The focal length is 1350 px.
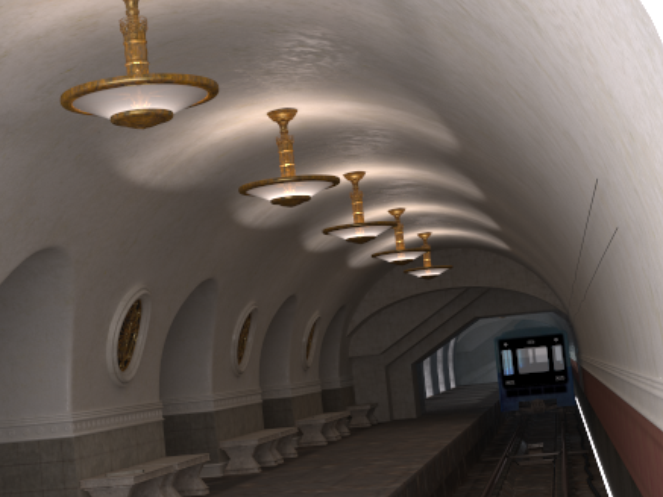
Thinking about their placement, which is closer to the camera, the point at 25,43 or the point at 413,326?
the point at 25,43

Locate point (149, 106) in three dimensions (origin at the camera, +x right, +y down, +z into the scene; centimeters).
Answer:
(-113, -88, 828)

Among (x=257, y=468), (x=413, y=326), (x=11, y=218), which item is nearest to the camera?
(x=11, y=218)

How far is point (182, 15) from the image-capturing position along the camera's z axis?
9.51 m

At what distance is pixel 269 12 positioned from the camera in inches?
371

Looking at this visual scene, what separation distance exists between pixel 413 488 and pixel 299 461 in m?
4.89

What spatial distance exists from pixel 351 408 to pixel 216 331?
12.5m

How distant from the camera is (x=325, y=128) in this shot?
1447cm

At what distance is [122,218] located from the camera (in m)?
14.0

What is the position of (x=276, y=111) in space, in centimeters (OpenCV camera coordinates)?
(-54, -134, 1319)

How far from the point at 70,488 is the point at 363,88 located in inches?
214

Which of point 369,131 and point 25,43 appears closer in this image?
point 25,43

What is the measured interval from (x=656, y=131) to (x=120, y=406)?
41.0 ft

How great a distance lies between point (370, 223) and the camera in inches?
690

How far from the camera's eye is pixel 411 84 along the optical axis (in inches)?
424

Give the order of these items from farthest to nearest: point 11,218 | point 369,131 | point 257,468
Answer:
point 257,468, point 369,131, point 11,218

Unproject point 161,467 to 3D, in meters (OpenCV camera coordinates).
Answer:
(-1.92, 2.48, 15.11)

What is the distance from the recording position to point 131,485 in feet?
46.2

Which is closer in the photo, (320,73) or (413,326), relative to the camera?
(320,73)

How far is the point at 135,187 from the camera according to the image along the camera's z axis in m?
13.6

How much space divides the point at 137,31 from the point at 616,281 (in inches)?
133

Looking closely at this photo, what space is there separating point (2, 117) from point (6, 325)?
181 inches

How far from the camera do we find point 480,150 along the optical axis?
12.8 m
